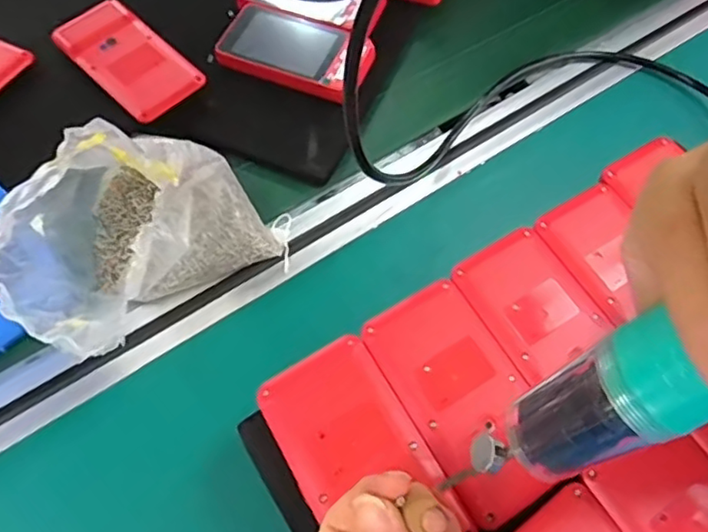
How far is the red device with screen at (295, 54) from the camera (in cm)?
49.2
